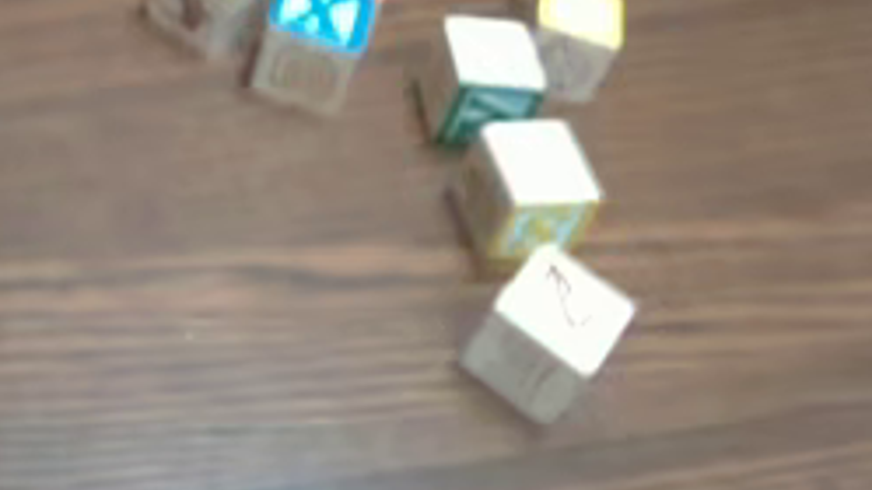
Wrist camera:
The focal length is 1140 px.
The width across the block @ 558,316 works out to thirty-two millimetres.
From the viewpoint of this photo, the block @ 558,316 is two hundred ninety-nine millimetres away.
